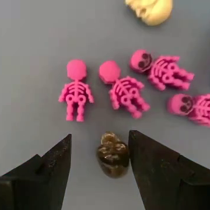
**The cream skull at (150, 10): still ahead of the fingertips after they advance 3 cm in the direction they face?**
No.

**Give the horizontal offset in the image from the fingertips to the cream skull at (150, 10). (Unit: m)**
Right: 0.028 m.

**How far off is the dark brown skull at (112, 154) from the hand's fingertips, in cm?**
About 1.5 cm.

